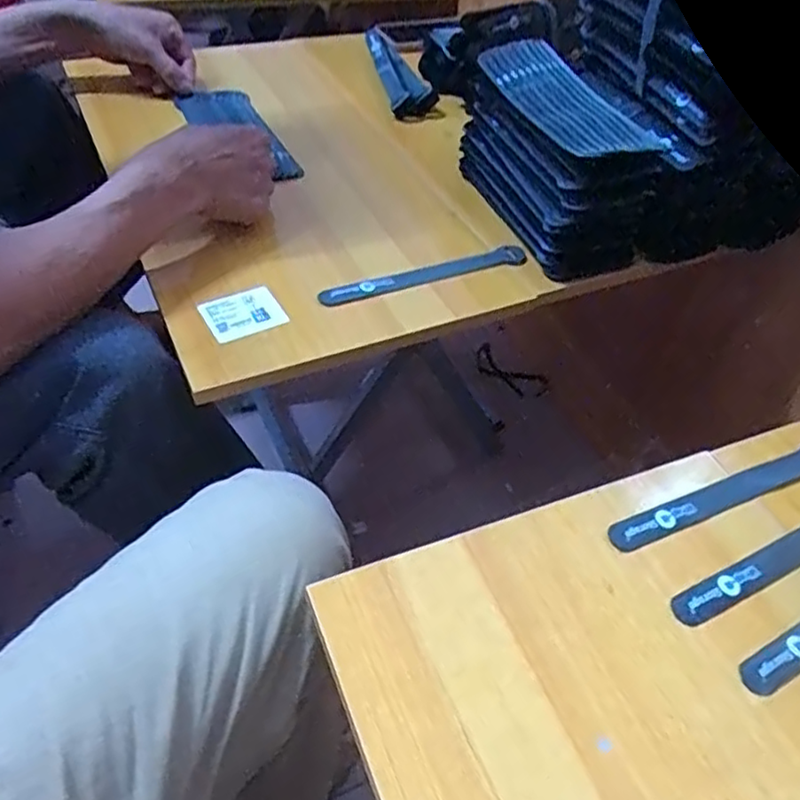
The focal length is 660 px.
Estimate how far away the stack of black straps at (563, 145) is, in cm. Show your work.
Opposite edges: (471, 89), (639, 230)
Real span ≈ 20.6 cm
Span in the image = √((639 - 471)² + (230 - 89)²) = 219 px
Depth = focal length × real span / span in the image = 660 × 20.6 / 219 = 62.1 cm
